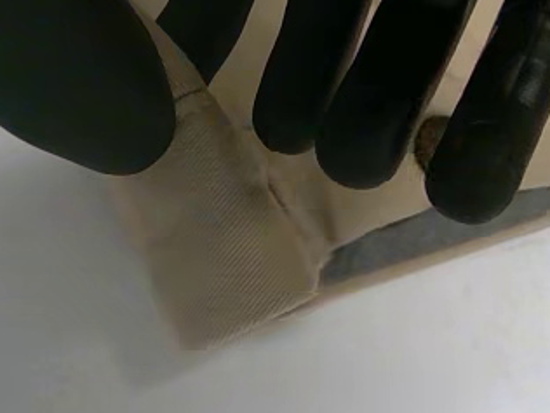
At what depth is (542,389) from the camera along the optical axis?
0.219 m

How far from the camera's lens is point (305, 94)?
0.137 m

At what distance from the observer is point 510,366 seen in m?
0.216

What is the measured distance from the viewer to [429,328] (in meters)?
0.205

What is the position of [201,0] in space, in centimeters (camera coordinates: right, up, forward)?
(-1.6, 4.4, 14.5)

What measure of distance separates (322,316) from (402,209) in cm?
4.4

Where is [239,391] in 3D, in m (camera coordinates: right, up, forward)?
(-0.009, -0.046, 0.171)

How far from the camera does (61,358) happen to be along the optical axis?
0.153m

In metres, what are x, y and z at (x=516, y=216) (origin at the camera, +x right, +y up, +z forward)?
(0.083, -0.004, 0.238)

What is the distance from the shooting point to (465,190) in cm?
11.2

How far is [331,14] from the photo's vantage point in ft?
0.443

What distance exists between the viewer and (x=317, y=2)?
0.443 feet

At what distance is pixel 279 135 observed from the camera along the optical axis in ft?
0.456

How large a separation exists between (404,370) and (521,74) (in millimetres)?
109
